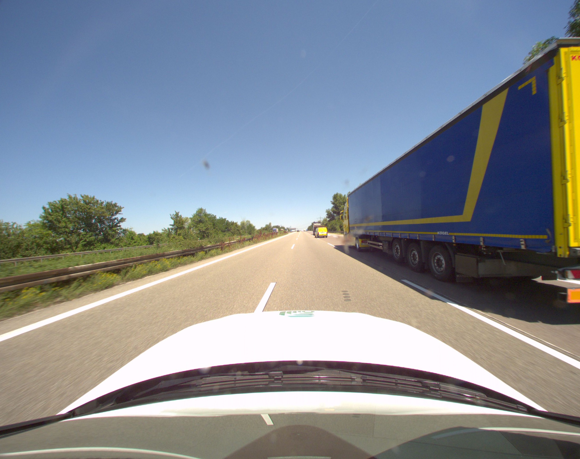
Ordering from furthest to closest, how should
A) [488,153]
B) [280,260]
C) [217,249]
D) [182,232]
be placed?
[182,232] → [217,249] → [280,260] → [488,153]

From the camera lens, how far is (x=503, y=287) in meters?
4.35

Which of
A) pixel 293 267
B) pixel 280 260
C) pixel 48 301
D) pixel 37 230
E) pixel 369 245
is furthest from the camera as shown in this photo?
pixel 37 230

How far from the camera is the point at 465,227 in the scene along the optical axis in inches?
192

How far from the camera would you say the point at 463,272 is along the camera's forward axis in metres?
5.09

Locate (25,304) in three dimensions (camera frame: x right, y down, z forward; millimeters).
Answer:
(-5886, 1658, 4758)

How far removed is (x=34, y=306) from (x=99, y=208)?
35805 mm

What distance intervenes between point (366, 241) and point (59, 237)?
1397 inches

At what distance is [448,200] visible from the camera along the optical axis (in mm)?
5390

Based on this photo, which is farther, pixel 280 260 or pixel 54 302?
pixel 280 260

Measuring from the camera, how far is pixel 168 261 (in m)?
9.48

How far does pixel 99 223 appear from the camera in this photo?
32552 mm

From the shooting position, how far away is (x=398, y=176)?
8118 millimetres

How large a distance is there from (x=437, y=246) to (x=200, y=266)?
925 centimetres

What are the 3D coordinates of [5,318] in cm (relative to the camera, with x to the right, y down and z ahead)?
(-566, 174, 426)

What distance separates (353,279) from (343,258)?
15.3ft

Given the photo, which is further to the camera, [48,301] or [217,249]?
[217,249]

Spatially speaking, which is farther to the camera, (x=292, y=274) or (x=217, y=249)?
(x=217, y=249)

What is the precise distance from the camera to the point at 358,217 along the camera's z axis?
13.9 metres

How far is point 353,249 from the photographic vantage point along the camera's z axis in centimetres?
1509

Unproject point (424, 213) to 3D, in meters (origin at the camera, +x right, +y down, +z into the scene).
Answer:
(3.87, -0.43, 6.43)

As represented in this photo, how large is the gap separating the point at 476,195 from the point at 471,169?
1.87 ft

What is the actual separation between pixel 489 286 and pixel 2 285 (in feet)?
32.9
